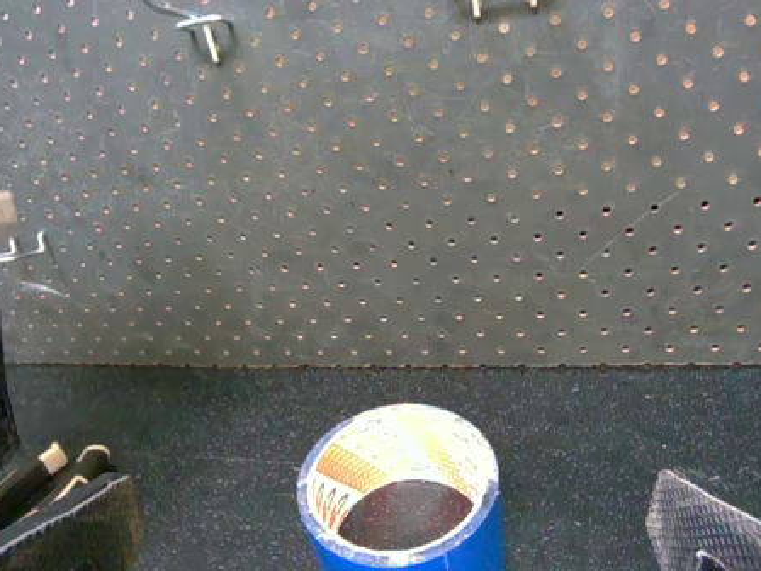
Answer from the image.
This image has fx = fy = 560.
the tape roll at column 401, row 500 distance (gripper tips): 205 mm
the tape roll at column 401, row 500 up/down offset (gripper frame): down 153 mm
